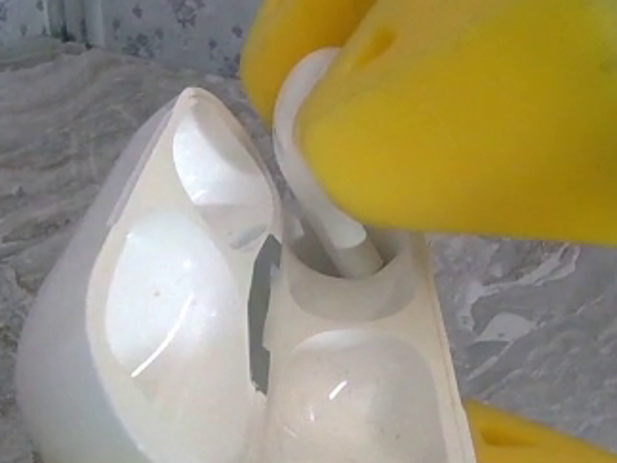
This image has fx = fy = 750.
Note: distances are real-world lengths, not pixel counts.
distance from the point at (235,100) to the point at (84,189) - 18 centimetres
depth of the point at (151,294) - 7 centimetres
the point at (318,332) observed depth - 8 centimetres
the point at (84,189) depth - 49 centimetres
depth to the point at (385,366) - 8 centimetres
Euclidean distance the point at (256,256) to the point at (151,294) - 2 centimetres
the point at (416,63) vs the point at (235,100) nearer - the point at (416,63)
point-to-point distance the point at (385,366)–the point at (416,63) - 3 centimetres
